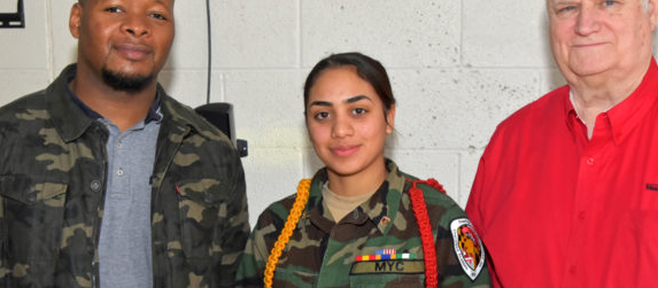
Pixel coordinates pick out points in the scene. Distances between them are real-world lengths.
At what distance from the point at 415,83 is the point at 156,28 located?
0.99m

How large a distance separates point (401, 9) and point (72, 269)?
1336 mm

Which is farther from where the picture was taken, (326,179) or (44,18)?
(44,18)

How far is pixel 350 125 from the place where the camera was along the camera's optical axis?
145 centimetres

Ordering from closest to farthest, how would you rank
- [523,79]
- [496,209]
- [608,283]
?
[608,283], [496,209], [523,79]

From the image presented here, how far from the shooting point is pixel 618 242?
1.29 m

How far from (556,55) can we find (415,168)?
936 millimetres

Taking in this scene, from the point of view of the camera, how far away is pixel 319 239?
4.86 feet

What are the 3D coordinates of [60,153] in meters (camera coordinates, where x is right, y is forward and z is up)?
(-0.61, 1.46, -0.02)

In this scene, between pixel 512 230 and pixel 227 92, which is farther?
pixel 227 92

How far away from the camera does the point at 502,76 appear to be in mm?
2191

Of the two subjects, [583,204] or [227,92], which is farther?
[227,92]

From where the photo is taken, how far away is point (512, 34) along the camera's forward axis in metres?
2.18

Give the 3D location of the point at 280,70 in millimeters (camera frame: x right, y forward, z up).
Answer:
(-170, 2265, 259)

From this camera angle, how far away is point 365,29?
220 centimetres

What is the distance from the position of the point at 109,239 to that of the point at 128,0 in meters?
0.56

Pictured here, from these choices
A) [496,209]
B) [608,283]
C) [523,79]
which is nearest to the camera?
[608,283]

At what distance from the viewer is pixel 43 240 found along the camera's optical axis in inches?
56.0

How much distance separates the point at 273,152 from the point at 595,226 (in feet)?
4.07

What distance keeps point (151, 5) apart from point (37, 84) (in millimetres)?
1024

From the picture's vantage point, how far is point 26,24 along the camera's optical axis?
7.55 feet

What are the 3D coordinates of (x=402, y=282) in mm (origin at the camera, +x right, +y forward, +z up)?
(160, 1415, -303)

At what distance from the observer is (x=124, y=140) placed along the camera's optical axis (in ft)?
5.03
